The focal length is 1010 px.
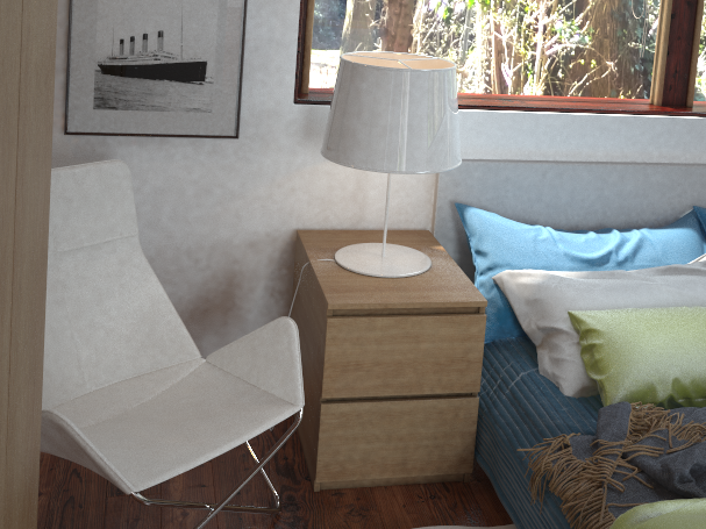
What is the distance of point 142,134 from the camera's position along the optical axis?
9.93 ft

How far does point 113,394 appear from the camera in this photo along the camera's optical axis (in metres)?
2.68

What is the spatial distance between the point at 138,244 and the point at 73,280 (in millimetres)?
218

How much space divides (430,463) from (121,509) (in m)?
0.79

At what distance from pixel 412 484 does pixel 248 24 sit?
137 cm

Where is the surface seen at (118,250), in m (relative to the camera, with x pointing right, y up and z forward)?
(-0.62, 0.04, 2.79)

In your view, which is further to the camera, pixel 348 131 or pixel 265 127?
pixel 265 127

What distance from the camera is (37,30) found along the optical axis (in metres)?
1.30

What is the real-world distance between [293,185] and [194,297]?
1.50 ft

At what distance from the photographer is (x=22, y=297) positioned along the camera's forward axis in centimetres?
135

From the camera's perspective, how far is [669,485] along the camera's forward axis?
2.31 meters

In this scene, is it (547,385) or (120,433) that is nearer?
(120,433)

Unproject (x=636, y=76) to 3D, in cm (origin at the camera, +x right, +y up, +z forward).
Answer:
(99, 64, 345)

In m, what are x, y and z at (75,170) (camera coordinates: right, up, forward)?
(-0.72, 0.24, 2.67)

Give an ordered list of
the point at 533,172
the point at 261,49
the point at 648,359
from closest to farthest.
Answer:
the point at 648,359, the point at 261,49, the point at 533,172

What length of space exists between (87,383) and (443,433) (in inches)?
36.4

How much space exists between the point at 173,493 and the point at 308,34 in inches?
53.8

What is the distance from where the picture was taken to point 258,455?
301 centimetres

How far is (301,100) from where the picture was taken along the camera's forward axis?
3136 mm

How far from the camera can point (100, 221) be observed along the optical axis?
8.98 feet

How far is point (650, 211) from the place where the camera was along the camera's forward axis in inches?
135

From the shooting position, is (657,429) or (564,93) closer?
(657,429)

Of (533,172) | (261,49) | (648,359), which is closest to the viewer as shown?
(648,359)
